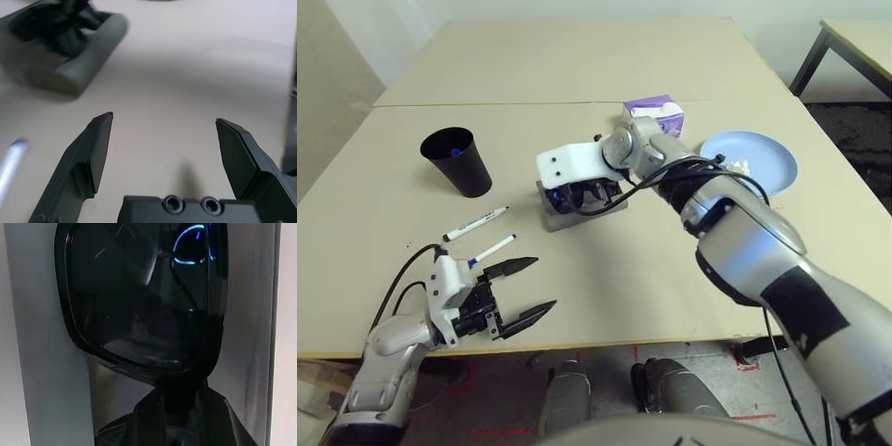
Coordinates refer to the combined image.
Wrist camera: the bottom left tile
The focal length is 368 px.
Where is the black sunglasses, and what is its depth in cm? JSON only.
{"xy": [144, 297], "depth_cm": 11.6}
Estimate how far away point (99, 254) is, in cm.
11.3
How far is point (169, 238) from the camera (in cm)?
11.1
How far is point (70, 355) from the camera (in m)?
0.134
